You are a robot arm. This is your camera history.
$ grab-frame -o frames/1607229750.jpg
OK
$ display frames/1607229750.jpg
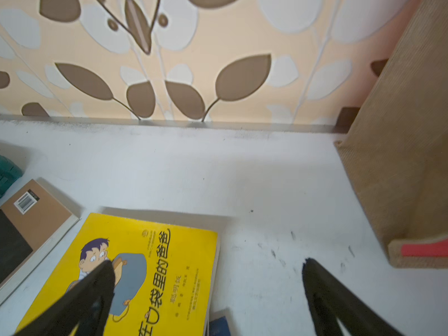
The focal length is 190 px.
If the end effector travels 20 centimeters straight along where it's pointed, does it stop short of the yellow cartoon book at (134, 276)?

No

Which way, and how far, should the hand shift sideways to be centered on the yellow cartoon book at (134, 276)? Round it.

9 centimeters to the left

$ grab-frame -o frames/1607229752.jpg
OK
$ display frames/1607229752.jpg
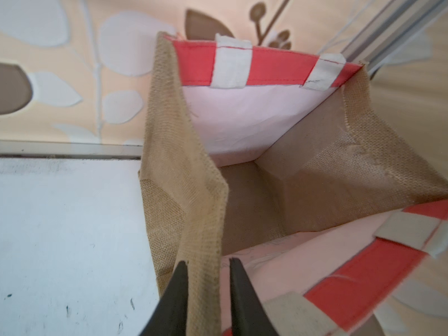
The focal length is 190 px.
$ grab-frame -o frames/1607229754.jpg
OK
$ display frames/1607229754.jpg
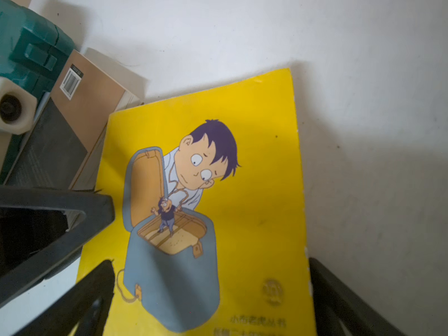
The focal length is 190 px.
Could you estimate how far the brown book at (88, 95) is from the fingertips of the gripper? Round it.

Approx. 19 centimeters

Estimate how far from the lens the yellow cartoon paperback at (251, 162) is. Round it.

Approx. 10 centimeters

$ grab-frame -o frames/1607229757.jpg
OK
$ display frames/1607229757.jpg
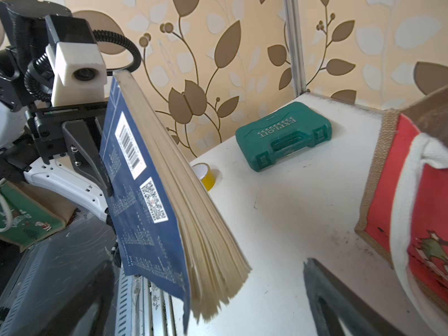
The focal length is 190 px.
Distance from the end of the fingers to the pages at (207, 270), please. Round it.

Approx. 3 centimeters

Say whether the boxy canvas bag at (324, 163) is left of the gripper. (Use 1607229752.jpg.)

No

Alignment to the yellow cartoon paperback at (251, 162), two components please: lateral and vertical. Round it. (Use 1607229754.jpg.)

2 centimeters to the right, 4 centimeters up

